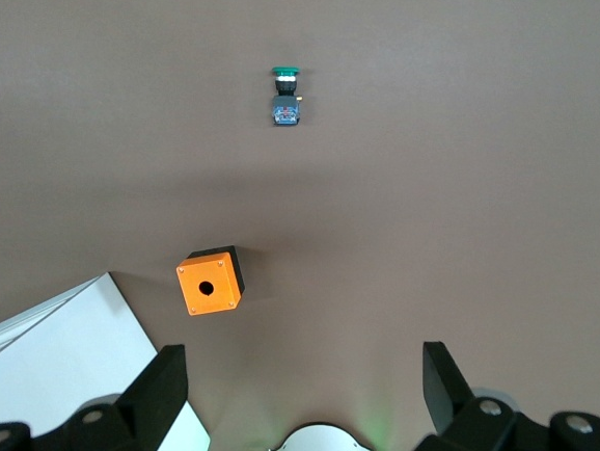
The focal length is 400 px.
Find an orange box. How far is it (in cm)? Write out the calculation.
Pixel: (210, 273)
Edges: (181, 286), (241, 275)
Apparent span = sqrt((241 - 181)^2 + (286 - 275)^2) = 61 px
Actual span ≈ 8.8 cm
Depth = focal length * actual span / apparent span = 400 * 8.8 / 61 = 57.7 cm
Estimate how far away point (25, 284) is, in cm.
64.7
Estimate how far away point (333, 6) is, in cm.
54.9
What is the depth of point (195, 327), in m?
0.662
